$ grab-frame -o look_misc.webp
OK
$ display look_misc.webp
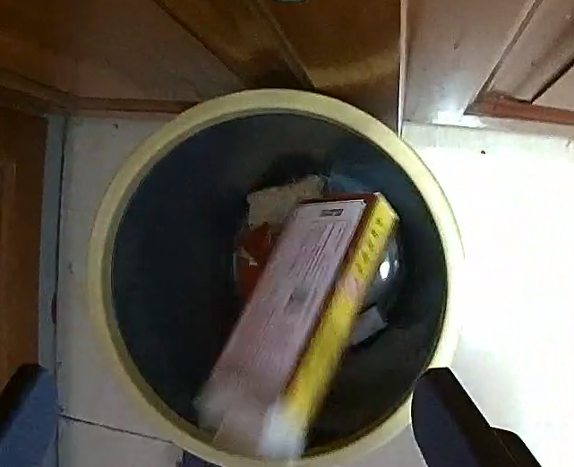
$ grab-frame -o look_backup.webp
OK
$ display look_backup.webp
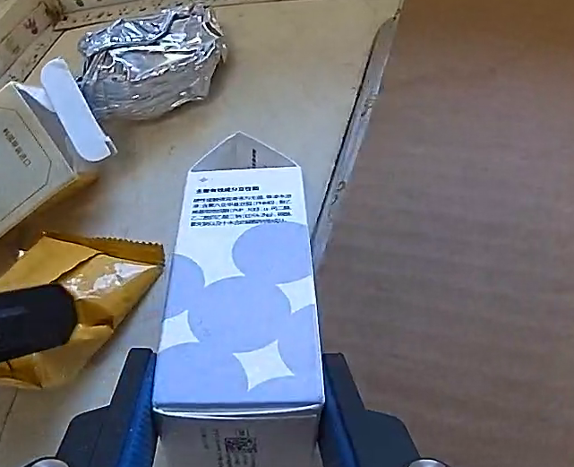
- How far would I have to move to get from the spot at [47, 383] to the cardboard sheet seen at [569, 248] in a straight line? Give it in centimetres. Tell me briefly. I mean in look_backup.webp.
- That's roughly 17.3 cm.
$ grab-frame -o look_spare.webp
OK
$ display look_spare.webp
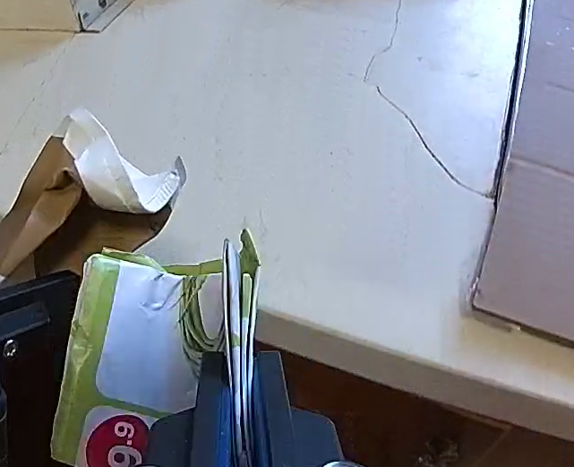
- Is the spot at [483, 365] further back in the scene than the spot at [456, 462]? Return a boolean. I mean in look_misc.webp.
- true
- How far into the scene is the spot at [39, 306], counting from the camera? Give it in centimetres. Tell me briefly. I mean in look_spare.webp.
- Around 13.6 cm.
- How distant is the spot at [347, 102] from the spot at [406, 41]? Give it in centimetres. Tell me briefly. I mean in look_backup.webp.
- Just about 3.4 cm.
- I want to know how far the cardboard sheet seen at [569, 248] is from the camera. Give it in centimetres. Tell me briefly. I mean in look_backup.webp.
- It's 14.8 cm away.
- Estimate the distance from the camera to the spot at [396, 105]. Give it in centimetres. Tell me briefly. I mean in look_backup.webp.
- Approximately 18.9 cm.
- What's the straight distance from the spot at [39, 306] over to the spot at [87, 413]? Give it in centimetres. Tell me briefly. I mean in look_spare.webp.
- I get 3.5 cm.
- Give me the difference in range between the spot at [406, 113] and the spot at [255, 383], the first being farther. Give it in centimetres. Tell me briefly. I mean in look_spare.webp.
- 20.5 cm.
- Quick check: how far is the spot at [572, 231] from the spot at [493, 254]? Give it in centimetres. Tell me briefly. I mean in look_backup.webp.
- ~2.6 cm
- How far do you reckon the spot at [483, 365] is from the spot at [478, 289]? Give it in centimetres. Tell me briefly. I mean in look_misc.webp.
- Around 7.8 cm.
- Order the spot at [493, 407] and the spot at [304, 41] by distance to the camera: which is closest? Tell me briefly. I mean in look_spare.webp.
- The spot at [493, 407], by the look of it.
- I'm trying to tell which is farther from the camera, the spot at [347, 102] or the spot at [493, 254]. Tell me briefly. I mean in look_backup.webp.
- Looks like the spot at [347, 102].
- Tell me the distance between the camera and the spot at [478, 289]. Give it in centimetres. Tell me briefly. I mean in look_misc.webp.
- The camera is 53.2 cm from the spot at [478, 289].
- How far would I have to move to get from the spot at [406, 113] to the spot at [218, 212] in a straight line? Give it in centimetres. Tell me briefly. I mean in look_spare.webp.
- roughly 12.6 cm
